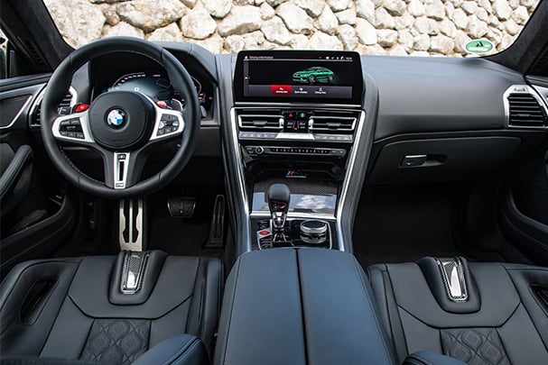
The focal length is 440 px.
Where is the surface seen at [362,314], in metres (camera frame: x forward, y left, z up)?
(1.03, -0.21, -0.31)

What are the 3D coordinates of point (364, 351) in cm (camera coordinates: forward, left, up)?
(91, -18, -35)

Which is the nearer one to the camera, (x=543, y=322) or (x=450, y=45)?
(x=543, y=322)

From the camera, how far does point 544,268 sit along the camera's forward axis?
1.53m

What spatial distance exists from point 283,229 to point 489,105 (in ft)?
3.41

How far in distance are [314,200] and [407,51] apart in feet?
11.3

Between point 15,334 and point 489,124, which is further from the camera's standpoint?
point 489,124

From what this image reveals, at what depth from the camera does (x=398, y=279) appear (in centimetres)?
151

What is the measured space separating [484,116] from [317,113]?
725mm

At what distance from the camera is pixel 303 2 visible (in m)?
4.80

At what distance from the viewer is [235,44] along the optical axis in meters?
4.12

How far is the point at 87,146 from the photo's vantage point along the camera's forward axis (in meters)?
1.38

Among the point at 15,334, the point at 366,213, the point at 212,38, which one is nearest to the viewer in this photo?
the point at 15,334

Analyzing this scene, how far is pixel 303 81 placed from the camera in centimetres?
167

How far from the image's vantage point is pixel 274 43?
14.5 feet

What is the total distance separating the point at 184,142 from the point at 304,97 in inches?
21.1

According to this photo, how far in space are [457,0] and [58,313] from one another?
541 cm

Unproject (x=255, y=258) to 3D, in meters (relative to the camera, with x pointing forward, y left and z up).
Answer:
(1.25, 0.05, -0.21)

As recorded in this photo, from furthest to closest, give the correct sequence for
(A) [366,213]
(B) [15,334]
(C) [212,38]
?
(C) [212,38] → (A) [366,213] → (B) [15,334]

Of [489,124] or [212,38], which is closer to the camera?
[489,124]

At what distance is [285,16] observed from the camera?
464 centimetres

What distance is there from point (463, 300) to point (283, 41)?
3.61 meters

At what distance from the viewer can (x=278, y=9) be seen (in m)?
4.63
